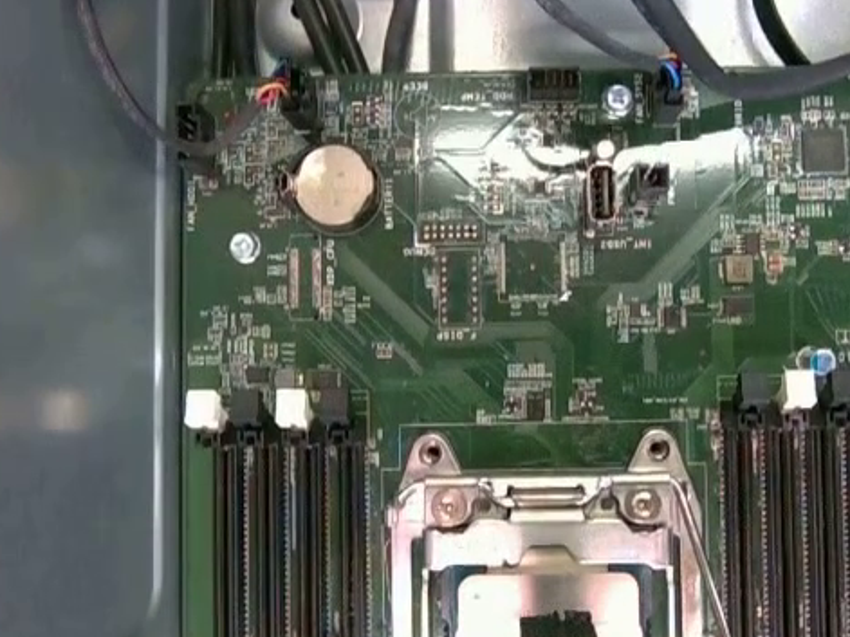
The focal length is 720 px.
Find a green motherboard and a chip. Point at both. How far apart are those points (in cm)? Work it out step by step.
Green motherboard: at (540, 266), depth ~ 17.9 cm
Chip: at (823, 143), depth ~ 18.0 cm
Gap in the image plane ~ 7.8 cm
Depth gap = 18.0 - 17.9 = 0.1 cm
Distance = sqrt(gap in the image plane**2 + depth gap**2) = sqrt(7.8**2 + 0.1**2) = 7.8 cm
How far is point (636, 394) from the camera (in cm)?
17.7
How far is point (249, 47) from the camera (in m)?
0.197
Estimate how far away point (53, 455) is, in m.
0.133
